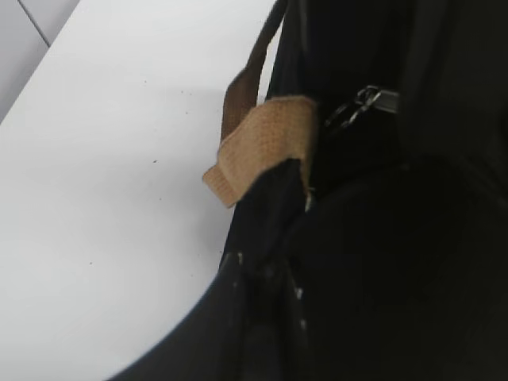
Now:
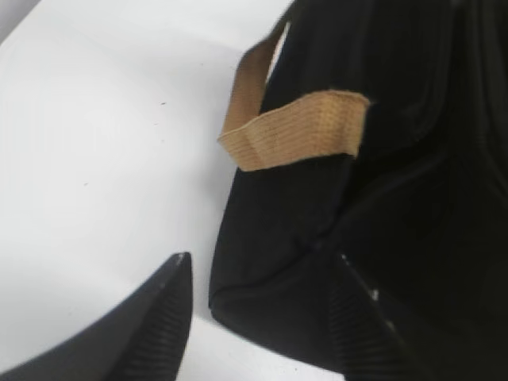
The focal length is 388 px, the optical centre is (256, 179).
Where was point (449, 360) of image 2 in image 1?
on the gripper
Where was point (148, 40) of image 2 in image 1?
[129, 98]
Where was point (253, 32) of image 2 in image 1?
[230, 66]
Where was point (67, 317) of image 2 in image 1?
out of view
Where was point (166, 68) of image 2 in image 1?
[151, 121]
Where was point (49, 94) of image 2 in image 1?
[41, 171]
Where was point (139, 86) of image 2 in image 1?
[127, 144]
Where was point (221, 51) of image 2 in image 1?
[202, 91]
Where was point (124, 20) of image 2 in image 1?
[102, 84]
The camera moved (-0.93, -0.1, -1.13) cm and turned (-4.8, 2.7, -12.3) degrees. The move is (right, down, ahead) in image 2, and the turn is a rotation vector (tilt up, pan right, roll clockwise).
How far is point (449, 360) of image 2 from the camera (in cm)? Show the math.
Same point in image 1: it moves with the camera, so can't triangulate
Depth by eye: about 6.7 cm
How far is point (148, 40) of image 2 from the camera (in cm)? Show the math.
Same point in image 1: (129, 98)
Lens distortion: small
Corrected for the turn = (129, 98) rotated by (4.8, -2.7, 12.3) degrees = (130, 34)
Disparity in x = 130 - 148 = -18 px
Pixels from centre = 130 - 256 = -126 px
Depth = (focal length * move right - pixels from centre * move ahead) / disparity = (388 * (-0.93) - (-126) * (-1.13)) / (-18) = (-360.84 - 142.38) / (-18) = -503.22 / (-18) = 28.0 cm
